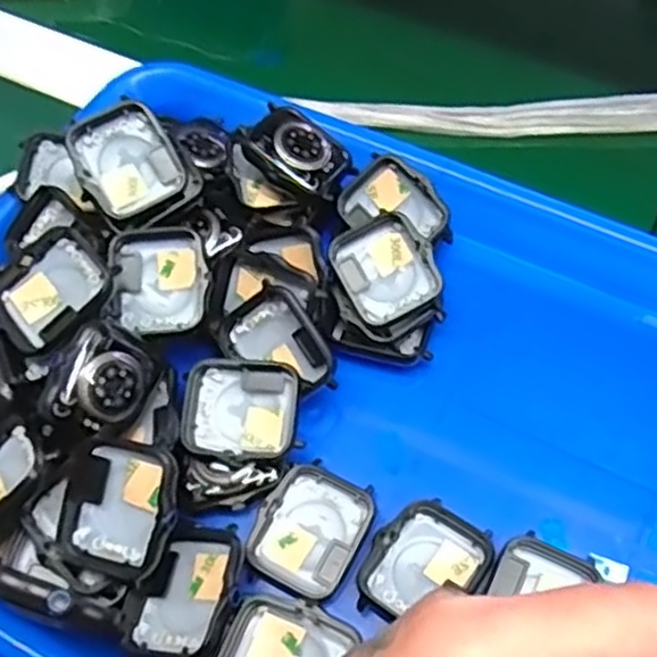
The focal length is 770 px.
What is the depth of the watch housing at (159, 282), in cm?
30.4
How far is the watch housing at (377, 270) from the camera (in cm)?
31.4
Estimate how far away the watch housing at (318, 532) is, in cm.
28.2
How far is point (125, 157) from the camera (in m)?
0.309
